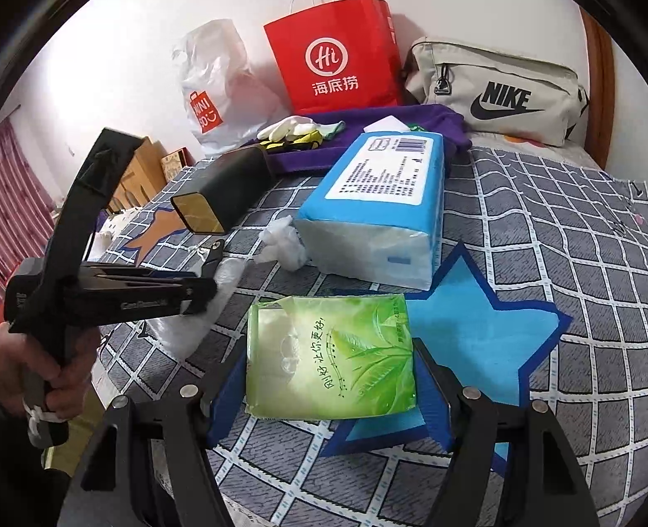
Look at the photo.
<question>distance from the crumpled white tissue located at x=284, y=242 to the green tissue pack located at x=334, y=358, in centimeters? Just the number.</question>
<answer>10.9</answer>
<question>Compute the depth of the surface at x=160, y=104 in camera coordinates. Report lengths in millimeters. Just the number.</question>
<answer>669</answer>
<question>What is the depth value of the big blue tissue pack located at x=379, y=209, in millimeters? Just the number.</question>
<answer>146</answer>
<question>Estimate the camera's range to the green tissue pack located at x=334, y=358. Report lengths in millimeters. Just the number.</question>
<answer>98</answer>
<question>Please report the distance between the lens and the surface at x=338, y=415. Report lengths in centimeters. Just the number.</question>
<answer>8.8</answer>
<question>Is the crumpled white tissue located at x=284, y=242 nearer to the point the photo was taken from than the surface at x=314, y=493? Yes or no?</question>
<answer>No.</answer>
